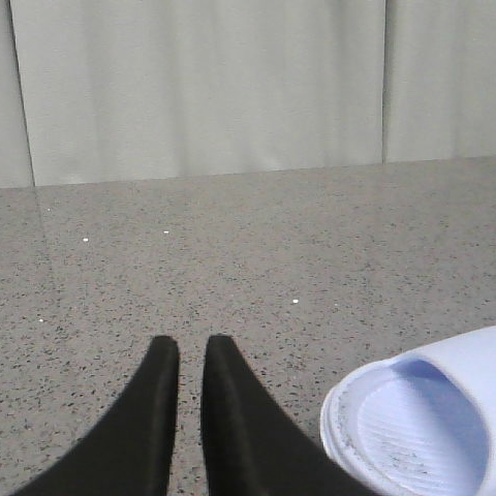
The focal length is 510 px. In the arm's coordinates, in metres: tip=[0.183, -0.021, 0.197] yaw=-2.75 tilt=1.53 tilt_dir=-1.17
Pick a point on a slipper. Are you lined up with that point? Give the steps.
Slipper: at (425, 421)
Going straight down, the gripper lands: below the picture
Error right in the picture ≈ 0.089 m
Error up in the picture ≈ 0.065 m
Picture right, in the arm's axes = (cos(yaw), sin(yaw)) = (cos(-2.75), sin(-2.75)) = (-0.924, -0.382)
Picture up, in the arm's axes = (-sin(yaw), cos(yaw)) = (0.382, -0.924)
Move = error right · picture right + error up · picture up = 0.089 · (-0.924, -0.382) + 0.065 · (0.382, -0.924) = (-0.057, -0.094) m
Target = tip + move = (0.183, -0.021) + (-0.057, -0.094) = (0.126, -0.115) m
Distance to move = √((-0.057)² + (-0.094)²) = 0.110 m
Lined up (within 0.02 m)? 0.110 ≥ 0.02, so no
